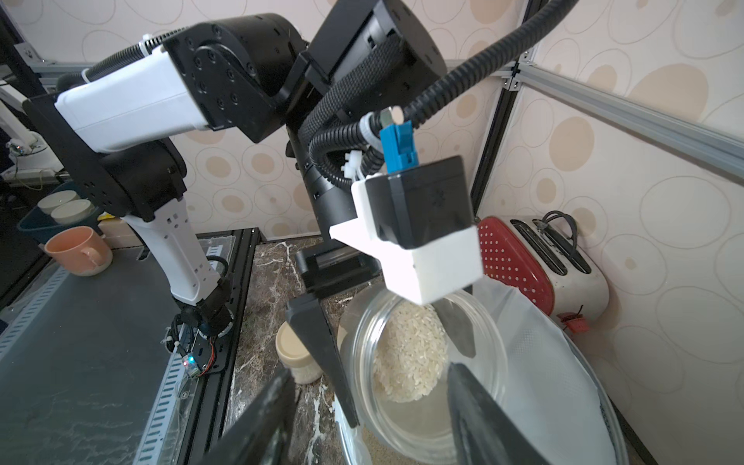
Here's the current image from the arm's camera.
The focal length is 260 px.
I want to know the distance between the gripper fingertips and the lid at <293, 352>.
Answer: 40 cm.
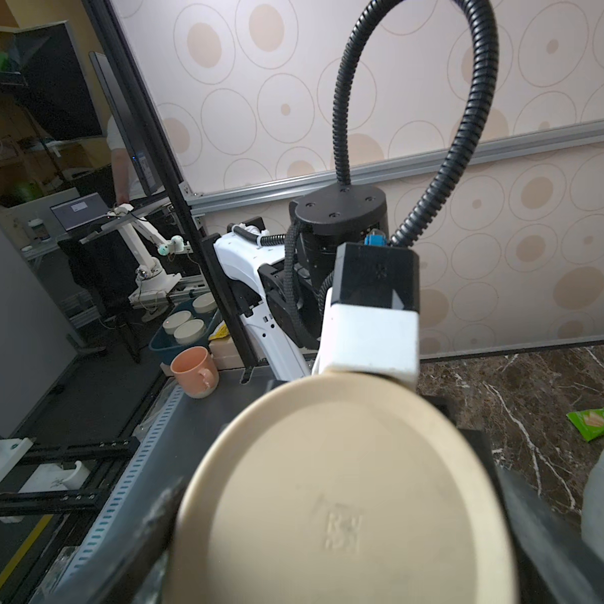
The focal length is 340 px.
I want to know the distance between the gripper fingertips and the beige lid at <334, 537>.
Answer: 3 cm.
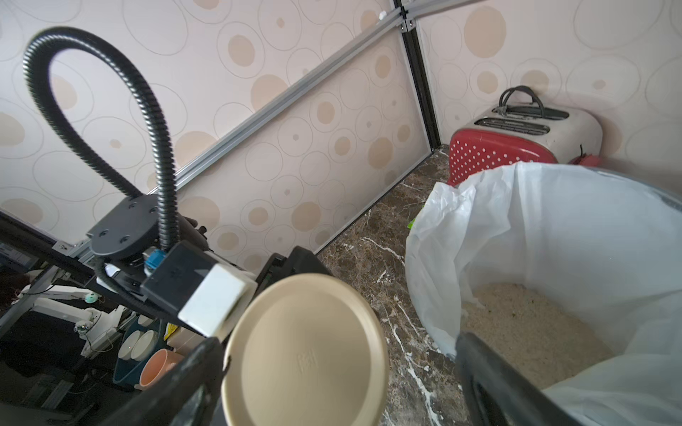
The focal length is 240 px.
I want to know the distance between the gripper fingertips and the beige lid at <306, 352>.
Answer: 3 cm.
